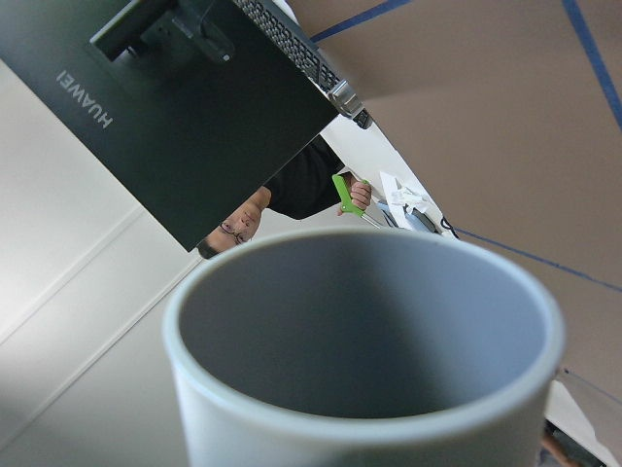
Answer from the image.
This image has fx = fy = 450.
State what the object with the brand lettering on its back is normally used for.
Showing a computer's display
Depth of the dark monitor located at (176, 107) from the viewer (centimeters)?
67 cm
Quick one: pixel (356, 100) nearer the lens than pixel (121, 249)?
yes
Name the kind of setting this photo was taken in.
An indoor workspace
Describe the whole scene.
The view is tilted, with a pale, open-topped cylindrical object filling the foreground. Behind it are the back of a dark monitor, a keyboard and a person in a black top holding something with a bright green handle. Pale walls and a brown surface with blue lines fill the rest of the view.
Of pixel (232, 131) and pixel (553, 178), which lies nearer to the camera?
pixel (553, 178)
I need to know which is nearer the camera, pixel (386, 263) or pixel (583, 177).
pixel (386, 263)
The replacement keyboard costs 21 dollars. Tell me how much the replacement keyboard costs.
The replacement keyboard costs 21 dollars.
